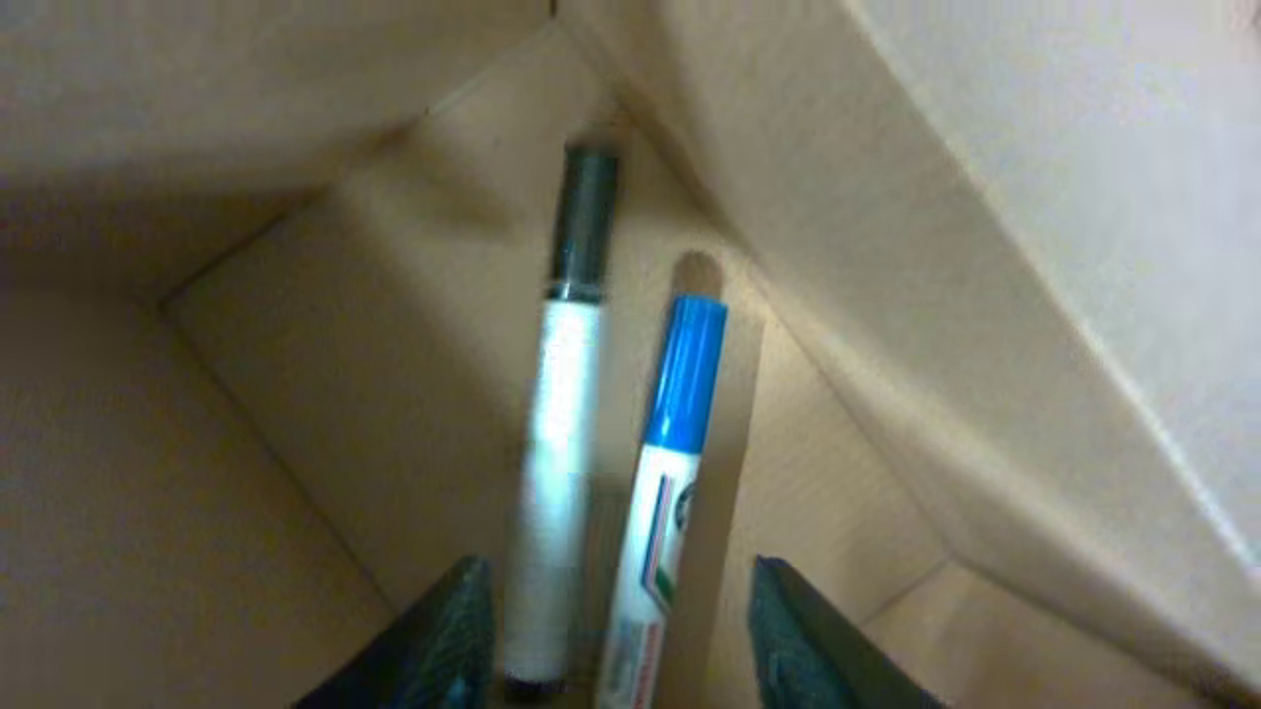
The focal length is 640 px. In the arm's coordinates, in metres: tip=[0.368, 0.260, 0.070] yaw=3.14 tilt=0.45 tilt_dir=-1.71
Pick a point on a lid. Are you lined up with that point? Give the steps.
Lid: at (698, 318)
Spot straight below the gripper: (607, 487)
Gap right in the picture ~ 0.023 m
Gap up in the picture ~ 0.045 m
Picture right, in the arm's axes = (cos(yaw), sin(yaw)) = (cos(3.14), sin(3.14)) = (-1.000, 0.002)
Picture up, in the arm's axes = (-sin(yaw), cos(yaw)) = (-0.002, -1.000)
Move = gap right * picture right + gap up * picture up = 0.023 * (-1.000, 0.002) + 0.045 * (-0.002, -1.000) = (-0.023, -0.045) m
New position = tip + move = (0.368, 0.260) + (-0.023, -0.045) = (0.345, 0.215) m
Distance to move = sqrt((-0.023)**2 + (-0.045)**2) = 0.051 m
Lined up (within 0.02 m)? 0.051 >= 0.02, so no
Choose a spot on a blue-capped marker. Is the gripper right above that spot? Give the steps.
Blue-capped marker: at (676, 430)
Spot straight below the gripper: (607, 487)
Gap right in the picture ~ 0.017 m
Gap up in the picture ~ 0.017 m
Picture right, in the arm's axes = (cos(yaw), sin(yaw)) = (cos(3.14), sin(3.14)) = (-1.000, 0.002)
Picture up, in the arm's axes = (-sin(yaw), cos(yaw)) = (-0.002, -1.000)
Move = gap right * picture right + gap up * picture up = 0.017 * (-1.000, 0.002) + 0.017 * (-0.002, -1.000) = (-0.017, -0.017) m
New position = tip + move = (0.368, 0.260) + (-0.017, -0.017) = (0.351, 0.243) m
Distance to move = sqrt((-0.017)**2 + (-0.017)**2) = 0.024 m
Lined up (within 0.02 m)? 0.024 >= 0.02, so no
